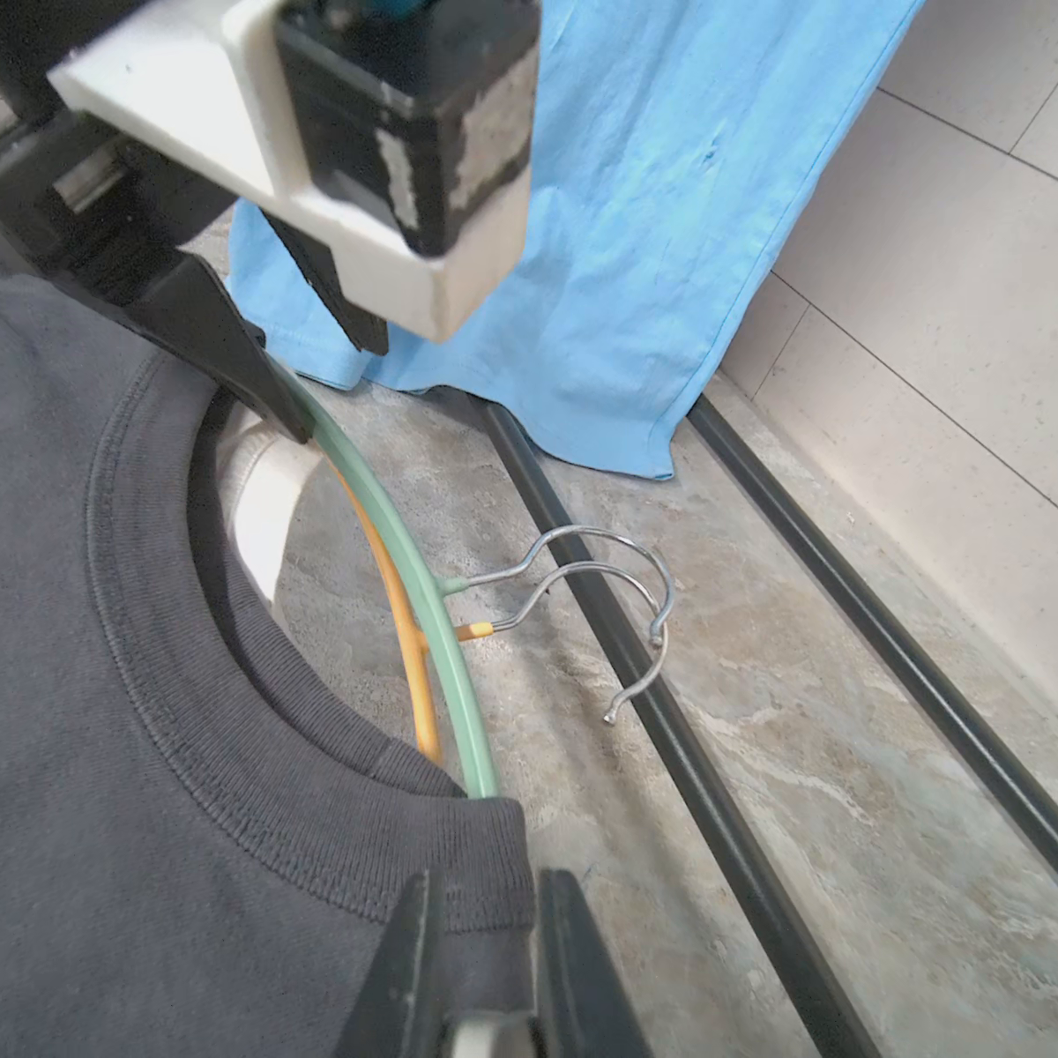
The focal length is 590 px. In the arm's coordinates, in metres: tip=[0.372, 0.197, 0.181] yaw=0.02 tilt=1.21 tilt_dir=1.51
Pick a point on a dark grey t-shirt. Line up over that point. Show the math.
Dark grey t-shirt: pixel (52, 824)
Going straight down, the gripper lands at: (399, 1031)
Offset right in the picture ≈ -0.083 m
Offset up in the picture ≈ 0.017 m
Picture right, in the arm's axes = (cos(yaw), sin(yaw)) = (cos(0.02), sin(0.02)) = (1.000, 0.020)
Picture up, in the arm's axes = (-sin(yaw), cos(yaw)) = (-0.020, 1.000)
Move = offset right × picture right + offset up × picture up = -0.083 × (1.000, 0.020) + 0.017 × (-0.020, 1.000) = (-0.083, 0.015) m
Target = tip + move = (0.372, 0.197) + (-0.083, 0.015) = (0.289, 0.212) m
Length of the move = √((-0.083)² + 0.015²) = 0.084 m
Already lined up (within 0.02 m)? 0.084 ≥ 0.02, so no
